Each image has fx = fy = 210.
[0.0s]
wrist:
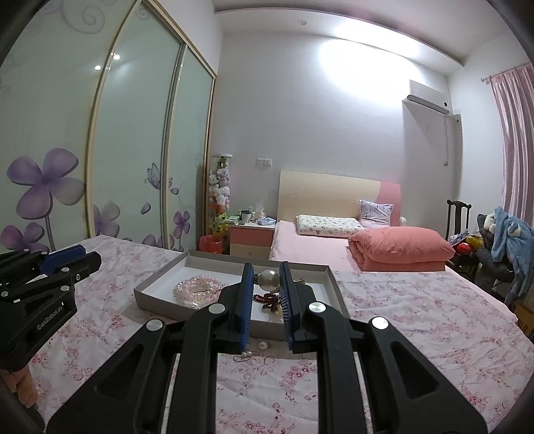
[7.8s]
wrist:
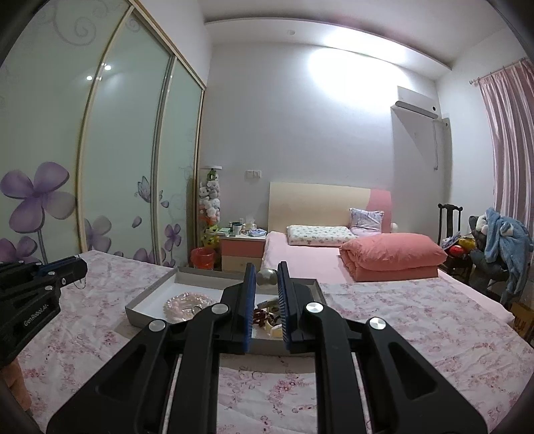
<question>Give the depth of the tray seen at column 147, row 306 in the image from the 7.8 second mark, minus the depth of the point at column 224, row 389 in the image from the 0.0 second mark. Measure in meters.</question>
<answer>0.16 meters</answer>
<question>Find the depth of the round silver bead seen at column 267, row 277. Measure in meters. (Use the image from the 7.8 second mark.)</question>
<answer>approx. 0.12 meters</answer>
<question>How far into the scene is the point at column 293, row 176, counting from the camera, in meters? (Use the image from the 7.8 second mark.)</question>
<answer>approx. 2.31 meters</answer>
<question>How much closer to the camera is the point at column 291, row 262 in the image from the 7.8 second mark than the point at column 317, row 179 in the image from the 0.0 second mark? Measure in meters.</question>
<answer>0.74 meters</answer>
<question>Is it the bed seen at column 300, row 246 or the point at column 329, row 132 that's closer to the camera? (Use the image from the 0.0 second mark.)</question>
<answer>the bed seen at column 300, row 246</answer>
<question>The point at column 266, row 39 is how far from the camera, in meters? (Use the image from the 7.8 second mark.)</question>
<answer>approx. 2.07 meters</answer>
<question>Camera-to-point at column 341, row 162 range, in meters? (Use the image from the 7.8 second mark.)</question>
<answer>approx. 2.25 meters</answer>
